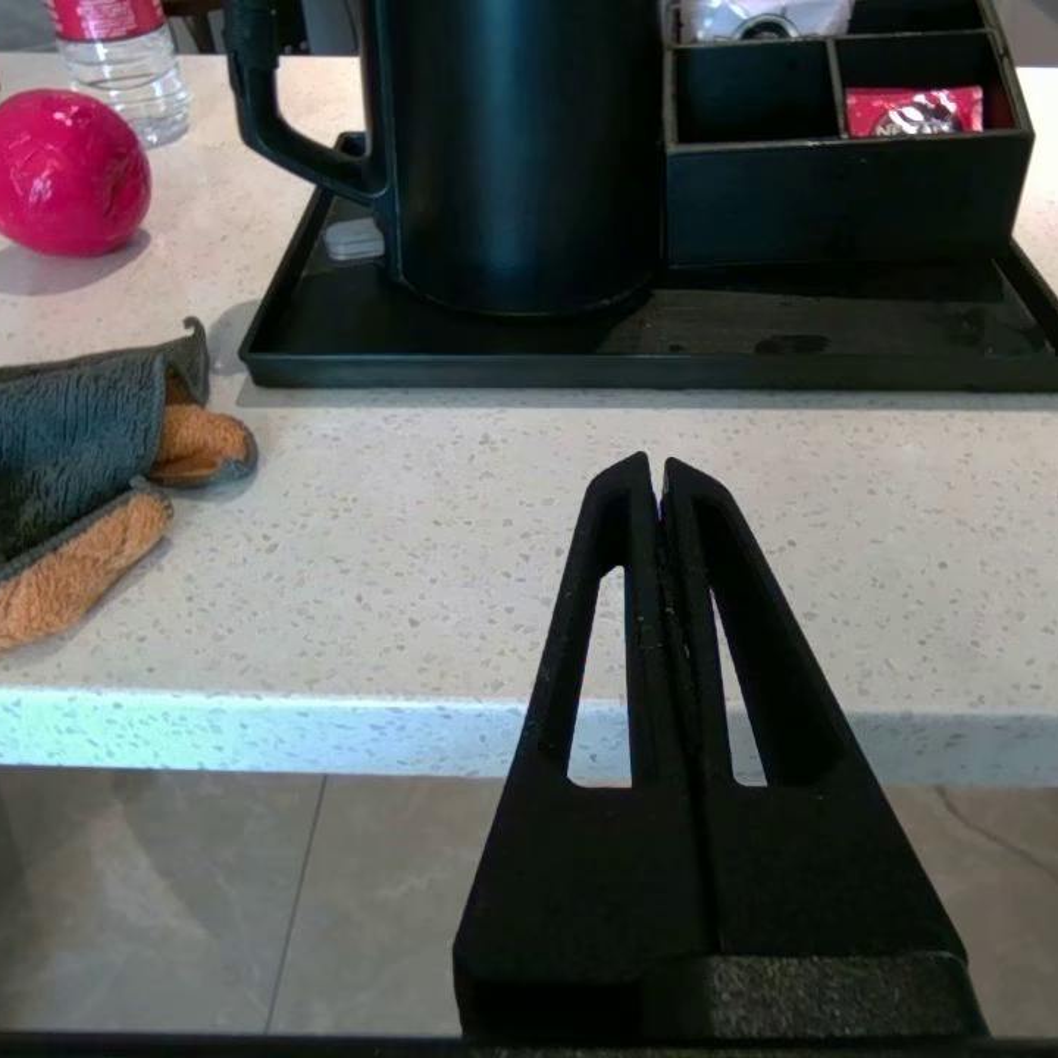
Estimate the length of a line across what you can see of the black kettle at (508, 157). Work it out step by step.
Real size ~ 17.2 cm
Edges: (268, 157), (661, 157)
Size in the image = 661 - 268 = 393 px
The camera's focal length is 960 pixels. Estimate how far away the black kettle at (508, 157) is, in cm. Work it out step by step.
Distance from the camera = focal length * real size / size in the image = 960 * 17.2 / 393 = 42.0 cm
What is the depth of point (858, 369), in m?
0.401
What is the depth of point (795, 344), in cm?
43.1
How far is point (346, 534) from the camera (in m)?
0.346
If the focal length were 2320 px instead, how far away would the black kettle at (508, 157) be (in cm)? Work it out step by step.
Distance from the camera = focal length * real size / size in the image = 2320 * 17.2 / 393 = 101.5 cm
